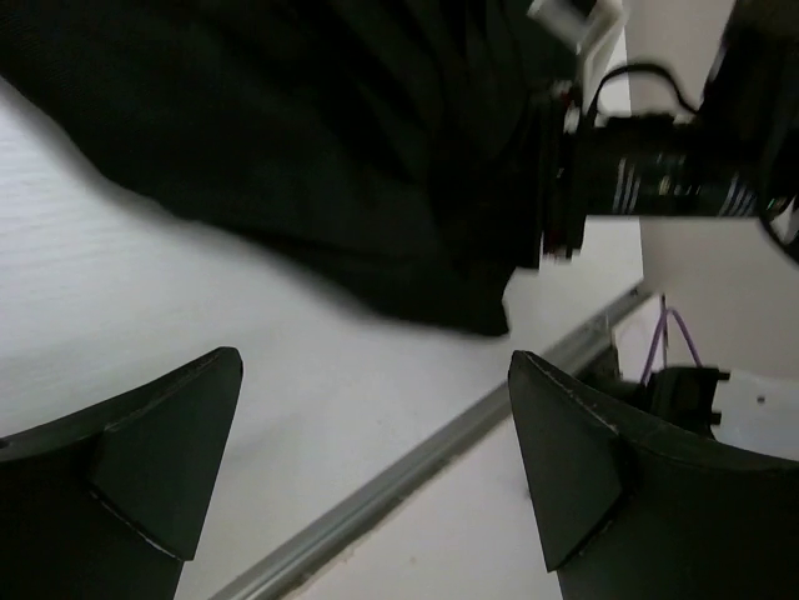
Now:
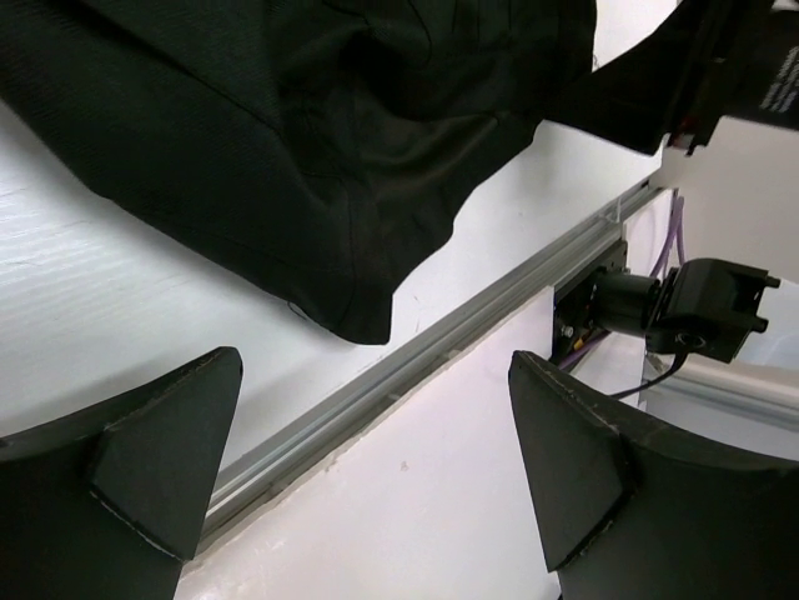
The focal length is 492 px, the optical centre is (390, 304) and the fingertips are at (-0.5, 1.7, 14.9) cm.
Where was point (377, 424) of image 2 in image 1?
[388, 521]
